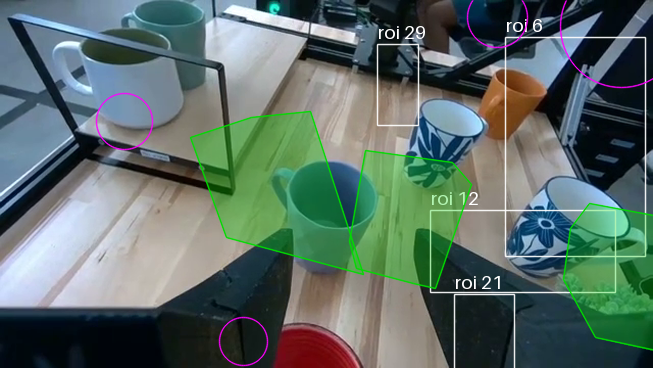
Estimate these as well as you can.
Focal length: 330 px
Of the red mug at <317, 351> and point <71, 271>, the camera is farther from point <71, 271>.
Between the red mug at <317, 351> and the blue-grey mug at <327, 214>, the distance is 0.18 m.
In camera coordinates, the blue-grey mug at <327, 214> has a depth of 0.40 m.
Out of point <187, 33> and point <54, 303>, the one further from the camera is point <187, 33>.
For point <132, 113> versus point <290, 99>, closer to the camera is point <132, 113>.
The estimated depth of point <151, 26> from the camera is 0.40 m.
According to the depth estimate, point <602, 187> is 0.77 m from the camera.
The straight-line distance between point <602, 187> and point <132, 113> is 0.96 m.
